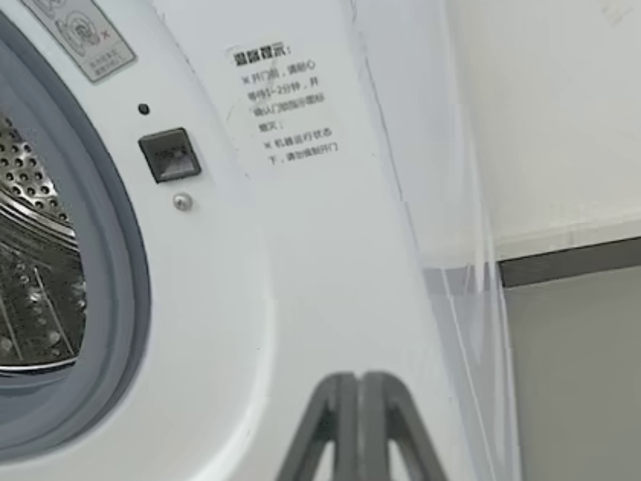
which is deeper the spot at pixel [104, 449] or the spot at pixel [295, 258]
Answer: Farther: the spot at pixel [104, 449]
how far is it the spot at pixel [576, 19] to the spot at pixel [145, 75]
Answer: My estimate is 652 mm.
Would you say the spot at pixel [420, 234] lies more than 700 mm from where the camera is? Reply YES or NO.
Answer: NO.
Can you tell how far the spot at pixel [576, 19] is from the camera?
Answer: It's roughly 855 mm from the lens.
